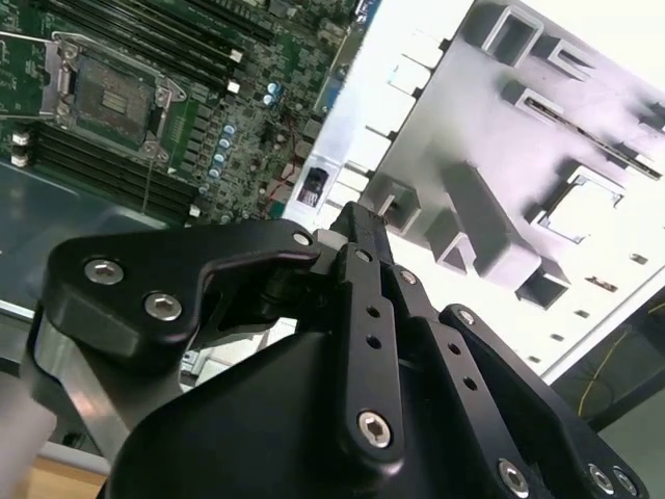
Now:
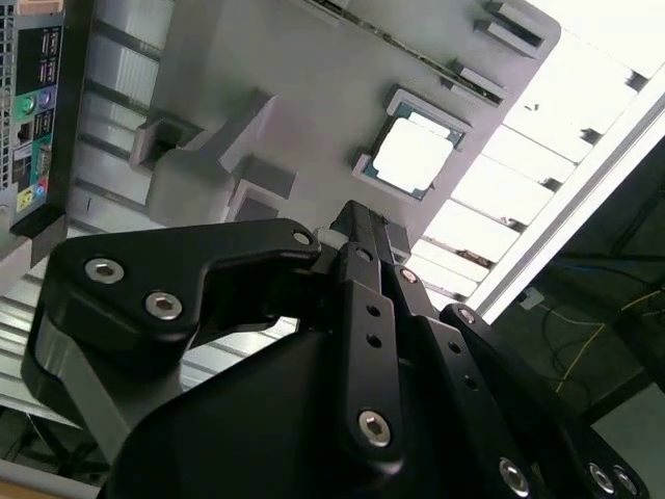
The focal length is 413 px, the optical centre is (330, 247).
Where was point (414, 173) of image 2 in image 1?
[578, 224]
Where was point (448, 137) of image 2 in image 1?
[611, 199]
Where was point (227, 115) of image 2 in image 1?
[437, 180]
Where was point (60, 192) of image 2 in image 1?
hidden
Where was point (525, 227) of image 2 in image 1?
[646, 260]
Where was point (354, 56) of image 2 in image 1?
[546, 140]
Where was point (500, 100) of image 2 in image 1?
[660, 175]
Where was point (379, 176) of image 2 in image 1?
[550, 226]
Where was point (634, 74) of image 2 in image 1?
out of view
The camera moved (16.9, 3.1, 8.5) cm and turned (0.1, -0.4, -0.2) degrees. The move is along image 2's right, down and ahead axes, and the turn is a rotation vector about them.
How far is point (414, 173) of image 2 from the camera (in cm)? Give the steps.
Match in image 1: (578, 224)
Lens distortion: small
Corrected for the turn = (578, 224) rotated by (-0.1, 0.4, 0.2) degrees = (582, 226)
Shift in x = 582 - 414 = 168 px
Pixels from centre = 582 - 330 = 252 px
Depth = (focal length · move right - pixels from centre · move ahead) / shift = (413 · 16.9 - 252 · 8.5) / 168 = (6979.7 - 2142) / 168 = 4837.7 / 168 = 28.8 cm
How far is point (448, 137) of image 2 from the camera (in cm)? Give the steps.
Match in image 1: (611, 199)
Lens distortion: small
Corrected for the turn = (611, 199) rotated by (-0.1, 0.4, 0.2) degrees = (615, 200)
Shift in x = 615 - 448 = 167 px
Pixels from centre = 615 - 330 = 285 px
Depth = (focal length · move right - pixels from centre · move ahead) / shift = (413 · 16.9 - 285 · 8.5) / 167 = (6979.7 - 2422.5) / 167 = 4557.2 / 167 = 27.3 cm
